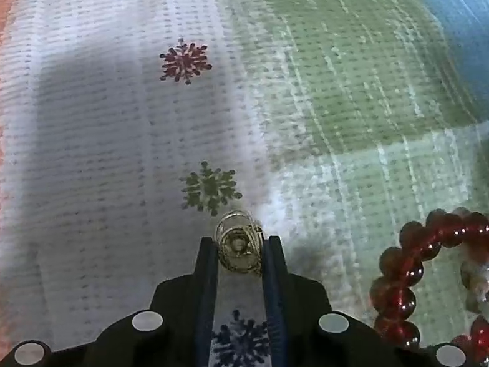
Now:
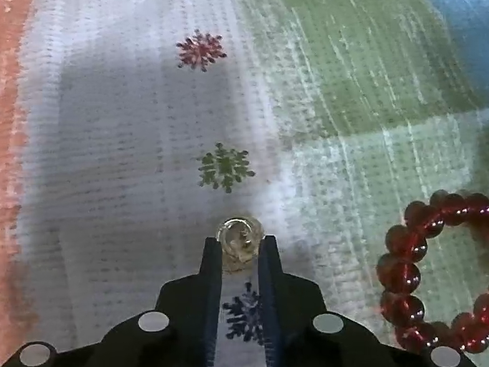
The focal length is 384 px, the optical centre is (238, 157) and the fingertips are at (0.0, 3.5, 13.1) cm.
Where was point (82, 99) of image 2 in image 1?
[61, 114]
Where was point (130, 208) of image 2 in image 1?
[111, 232]
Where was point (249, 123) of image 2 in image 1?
[235, 141]
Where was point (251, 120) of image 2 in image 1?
[237, 136]
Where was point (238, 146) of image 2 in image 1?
[224, 165]
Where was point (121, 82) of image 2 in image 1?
[101, 95]
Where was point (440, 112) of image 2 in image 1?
[437, 127]
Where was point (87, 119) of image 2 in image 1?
[65, 136]
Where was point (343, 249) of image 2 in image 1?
[335, 274]
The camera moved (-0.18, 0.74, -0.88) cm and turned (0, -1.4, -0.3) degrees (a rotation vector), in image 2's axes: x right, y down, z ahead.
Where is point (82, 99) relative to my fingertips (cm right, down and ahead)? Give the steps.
Match in image 1: (61, 114)
Lens distortion: noticeable, but triangulation still works here
Corrected for the turn = (61, 114) rotated by (0, 1.4, 0.3) degrees = (72, 114)
Shift in y = 114 − 99 = 15 px
Pixels from centre = 114 − 157 = -43 px
Depth = (focal length × move down − pixels from centre × move ahead) ÷ shift = (384 × 0.74 − (-43) × (-0.88)) ÷ 15 = (284.16 − 37.84) ÷ 15 = 246.32 ÷ 15 = 16.4 cm
Right of the camera ≈ -7.1 cm
Down from the camera ≈ -2.6 cm
Offset = (right, down, depth) − fingertips = (-7.1, -2.6, 16.4) − (0.0, 3.5, 13.1) = (-7.1, -6.1, 3.3) cm
If I closed now, would that point be between the fingertips? no
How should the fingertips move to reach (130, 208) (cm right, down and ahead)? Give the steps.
Match in image 1: (111, 232)
Lens distortion: small
Corrected for the turn = (111, 232) rotated by (0, 1.4, 0.3) degrees = (121, 231)
Shift in y = 231 − 208 = 23 px
Pixels from centre = 231 − 157 = 74 px
Depth = (focal length × move down − pixels from centre × move ahead) ÷ shift = (384 × 0.74 − 74 × (-0.88)) ÷ 23 = (284.16 − (-65.12)) ÷ 23 = 349.28 ÷ 23 = 15.2 cm
Right of the camera ≈ -4.5 cm
Down from the camera ≈ 2.1 cm
Offset = (right, down, depth) − fingertips = (-4.5, 2.1, 15.2) − (0.0, 3.5, 13.1) = (-4.5, -1.4, 2.1) cm
If I closed now, would that point be between the fingertips? no
